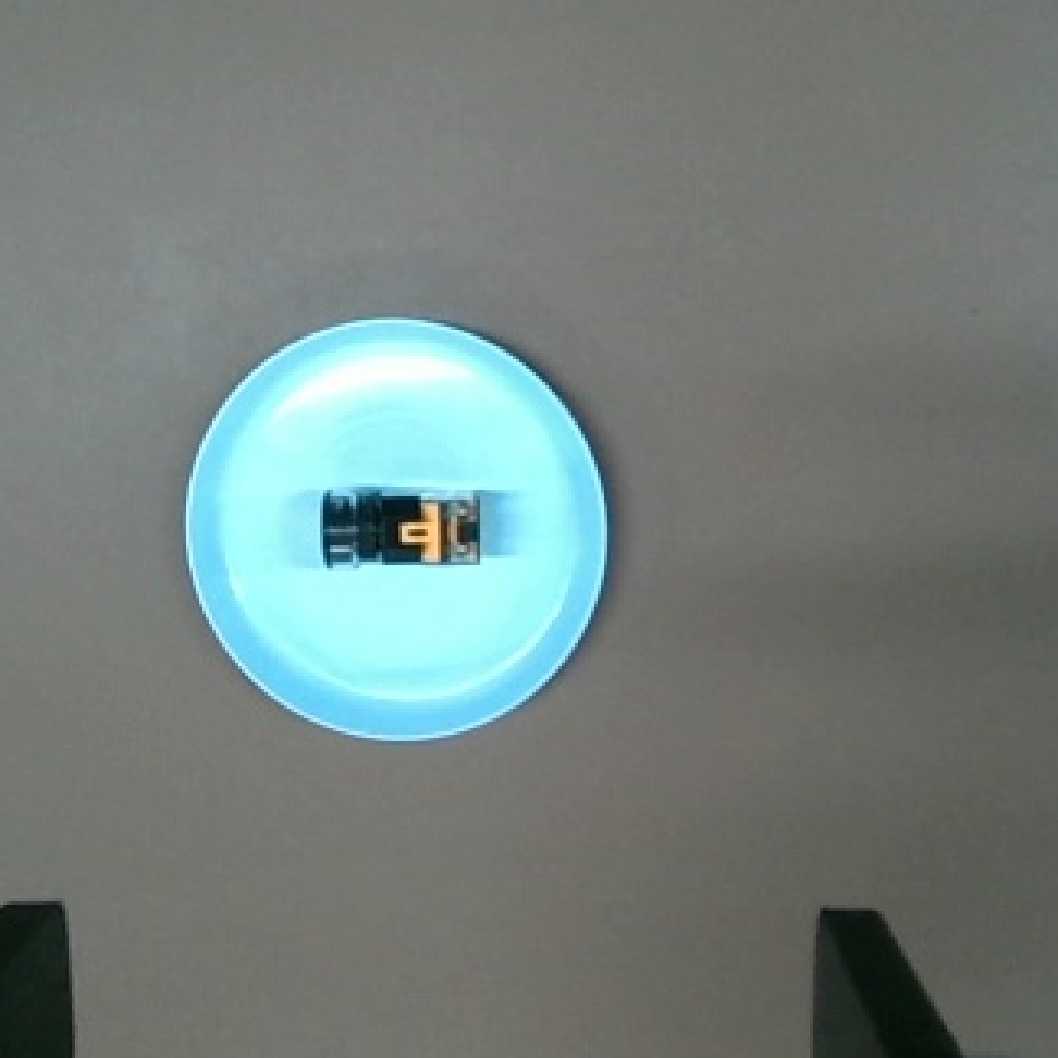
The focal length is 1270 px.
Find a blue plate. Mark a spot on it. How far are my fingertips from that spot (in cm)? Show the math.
Where the fingertips would meet: at (443, 978), depth ≈ 16.4 cm
Blue plate: at (377, 651), depth ≈ 56.9 cm
Ahead = object depth - fingertip depth = 56.9 - 16.4 = 40.5 cm
Right of the fingertips ≈ -5.5 cm
Down from the fingertips ≈ 0.6 cm
Distance = √(ahead² + right² + down²) = √(40.5² + (-5.5)² + 0.6²) = 40.9 cm
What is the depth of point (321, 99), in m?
0.548
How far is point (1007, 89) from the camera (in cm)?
52.2
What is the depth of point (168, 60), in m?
0.551
